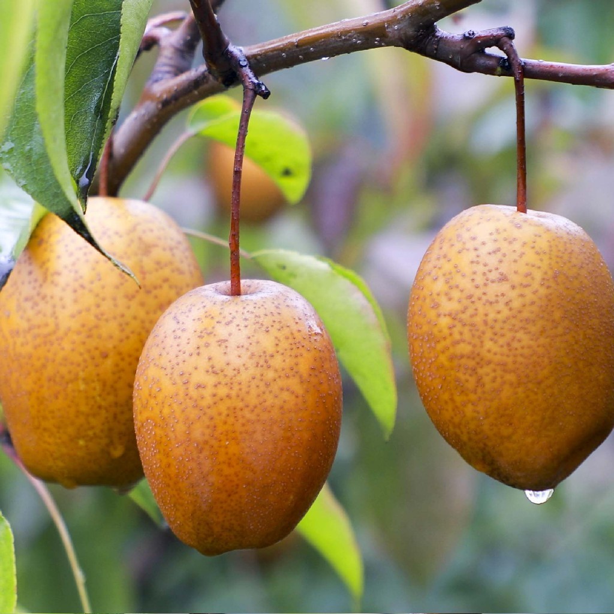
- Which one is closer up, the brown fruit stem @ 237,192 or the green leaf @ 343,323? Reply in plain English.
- From the camera's viewpoint, the closer of the brown fruit stem @ 237,192 and the green leaf @ 343,323 is the brown fruit stem.
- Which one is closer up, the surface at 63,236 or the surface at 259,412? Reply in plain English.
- From the camera's viewpoint, the closer of the surface at 63,236 and the surface at 259,412 is the surface at 259,412.
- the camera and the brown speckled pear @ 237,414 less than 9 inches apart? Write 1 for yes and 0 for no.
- 0
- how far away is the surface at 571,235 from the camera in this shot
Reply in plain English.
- The range from the camera to the surface at 571,235 is 14.5 inches.
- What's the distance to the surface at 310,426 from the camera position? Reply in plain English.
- The distance from the camera to the surface at 310,426 is 14.3 inches.
